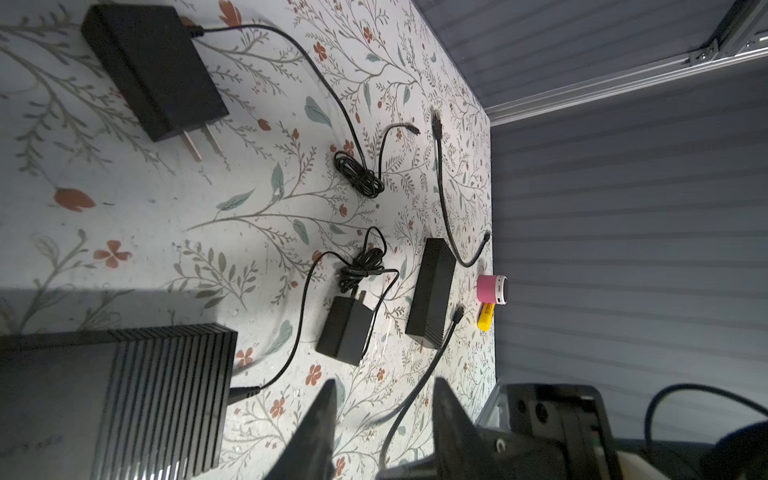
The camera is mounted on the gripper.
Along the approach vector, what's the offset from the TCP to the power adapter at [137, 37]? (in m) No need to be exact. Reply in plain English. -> 0.08 m ahead.
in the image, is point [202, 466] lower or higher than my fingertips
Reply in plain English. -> In the image, point [202, 466] appears lower than the fingertips.
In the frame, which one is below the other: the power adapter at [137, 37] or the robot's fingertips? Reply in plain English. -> The robot's fingertips appear below the power adapter at [137, 37] in the frame.
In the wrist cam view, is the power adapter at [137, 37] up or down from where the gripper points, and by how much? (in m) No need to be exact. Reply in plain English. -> A correction of 0.11 m up.
